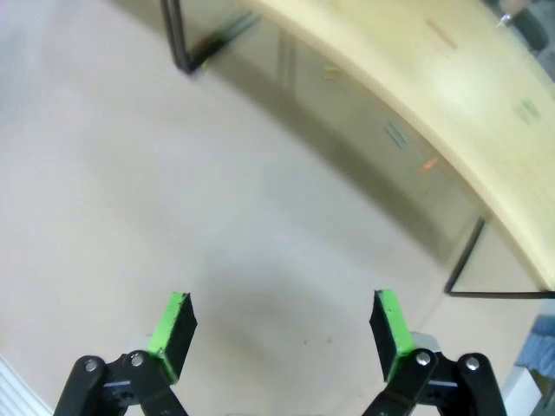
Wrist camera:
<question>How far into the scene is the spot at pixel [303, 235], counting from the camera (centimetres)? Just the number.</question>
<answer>32.6</answer>
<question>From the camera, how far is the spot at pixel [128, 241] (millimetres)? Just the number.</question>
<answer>299</answer>
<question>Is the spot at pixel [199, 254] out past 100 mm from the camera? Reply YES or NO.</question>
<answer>YES.</answer>
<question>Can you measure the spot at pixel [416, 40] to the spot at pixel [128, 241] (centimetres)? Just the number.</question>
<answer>32.0</answer>
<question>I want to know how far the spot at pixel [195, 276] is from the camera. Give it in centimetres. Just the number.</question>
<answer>30.5</answer>
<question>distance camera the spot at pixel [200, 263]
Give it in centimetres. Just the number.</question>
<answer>30.7</answer>
